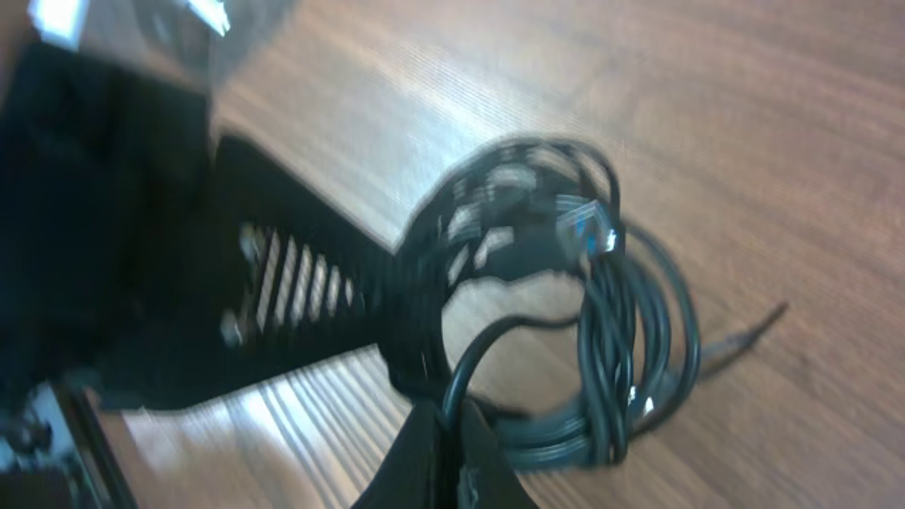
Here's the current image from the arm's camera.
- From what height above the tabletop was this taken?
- 27.0 centimetres
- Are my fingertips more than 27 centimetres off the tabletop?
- no
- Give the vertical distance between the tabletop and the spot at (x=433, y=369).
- 13.3 centimetres
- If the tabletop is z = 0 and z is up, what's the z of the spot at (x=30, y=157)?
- 23.3 centimetres
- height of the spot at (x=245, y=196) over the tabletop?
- 19.6 centimetres
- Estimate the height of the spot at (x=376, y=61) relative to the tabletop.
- 0.0 centimetres
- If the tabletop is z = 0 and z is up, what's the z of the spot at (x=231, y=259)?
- 19.4 centimetres
